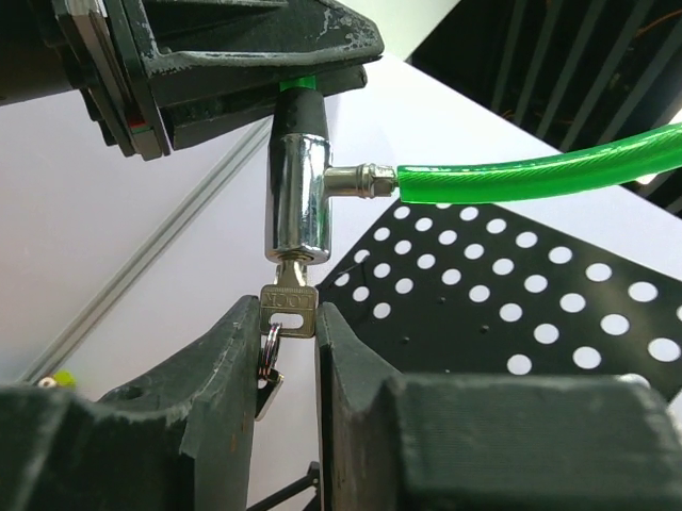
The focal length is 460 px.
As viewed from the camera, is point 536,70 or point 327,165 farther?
point 536,70

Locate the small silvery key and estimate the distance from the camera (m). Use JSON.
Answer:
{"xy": [290, 307], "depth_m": 0.137}

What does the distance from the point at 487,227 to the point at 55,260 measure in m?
0.66

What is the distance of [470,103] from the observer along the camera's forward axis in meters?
0.85

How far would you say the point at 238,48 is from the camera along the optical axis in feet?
0.46

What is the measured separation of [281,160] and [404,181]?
0.128 ft

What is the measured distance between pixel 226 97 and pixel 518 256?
0.46 m

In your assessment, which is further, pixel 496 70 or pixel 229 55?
pixel 496 70

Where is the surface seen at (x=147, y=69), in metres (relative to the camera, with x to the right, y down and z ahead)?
(-0.052, -0.050, 0.118)

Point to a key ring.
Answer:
(269, 356)

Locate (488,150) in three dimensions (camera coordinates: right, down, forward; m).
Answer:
(0.253, -0.182, 0.810)

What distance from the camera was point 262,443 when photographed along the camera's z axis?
74.4 cm

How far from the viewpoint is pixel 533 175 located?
137 millimetres

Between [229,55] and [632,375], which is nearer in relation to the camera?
[229,55]

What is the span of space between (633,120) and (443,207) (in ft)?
7.35

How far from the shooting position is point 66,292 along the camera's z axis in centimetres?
77.1

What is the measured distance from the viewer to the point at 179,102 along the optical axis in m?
0.14

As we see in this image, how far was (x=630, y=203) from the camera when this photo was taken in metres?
0.77

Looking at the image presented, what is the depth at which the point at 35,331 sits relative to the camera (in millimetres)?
765
